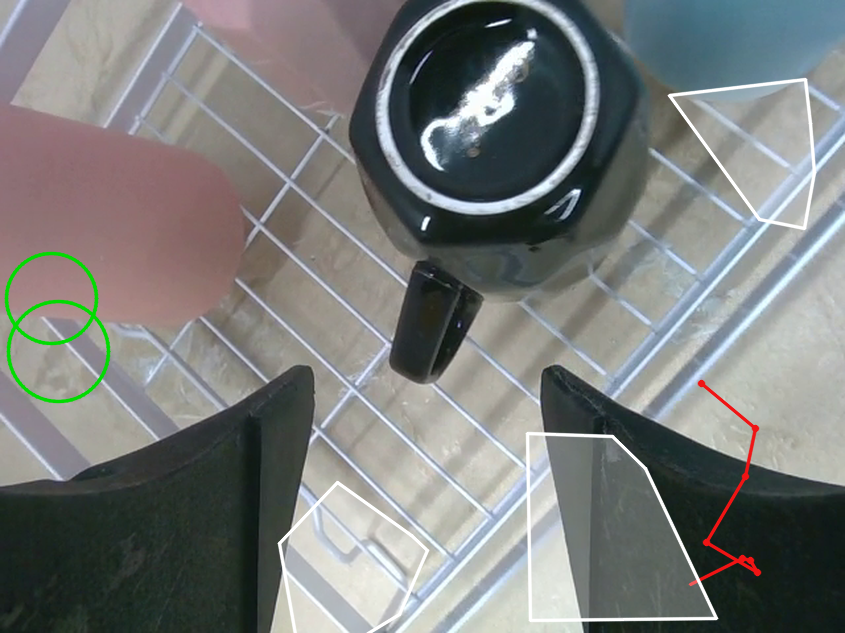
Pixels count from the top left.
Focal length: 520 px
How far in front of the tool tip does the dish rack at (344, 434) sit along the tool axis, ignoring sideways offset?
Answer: Approx. 2.0 inches.
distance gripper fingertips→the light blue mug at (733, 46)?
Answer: Approx. 5.8 inches.
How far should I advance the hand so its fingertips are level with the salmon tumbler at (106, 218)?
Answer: Approx. 2.3 inches.
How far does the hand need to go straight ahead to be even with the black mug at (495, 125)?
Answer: Approx. 0.9 inches.
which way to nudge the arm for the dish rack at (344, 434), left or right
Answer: Left.
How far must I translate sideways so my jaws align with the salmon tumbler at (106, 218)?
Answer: Left by 4.4 inches.
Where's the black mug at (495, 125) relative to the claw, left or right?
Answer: Right.
